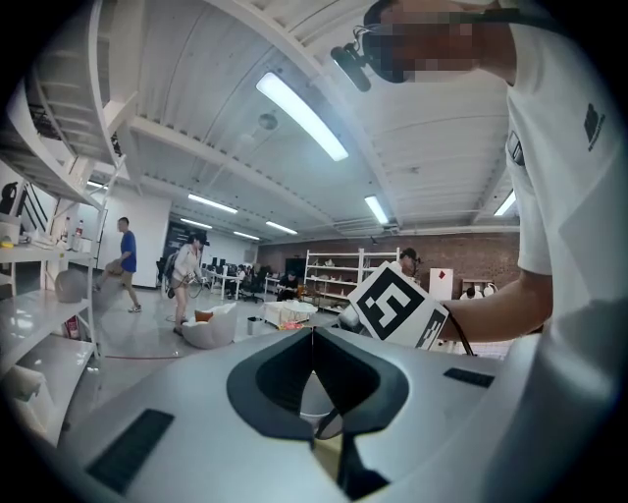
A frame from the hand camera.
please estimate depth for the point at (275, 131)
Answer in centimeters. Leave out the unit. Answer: 169.4
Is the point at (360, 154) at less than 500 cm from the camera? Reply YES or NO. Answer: YES
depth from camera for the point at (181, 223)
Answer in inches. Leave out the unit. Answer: 191.9
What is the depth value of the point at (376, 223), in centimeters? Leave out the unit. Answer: 422.2
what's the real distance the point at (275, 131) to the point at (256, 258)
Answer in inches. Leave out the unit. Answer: 199.8
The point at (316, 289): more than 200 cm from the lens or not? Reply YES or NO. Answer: YES
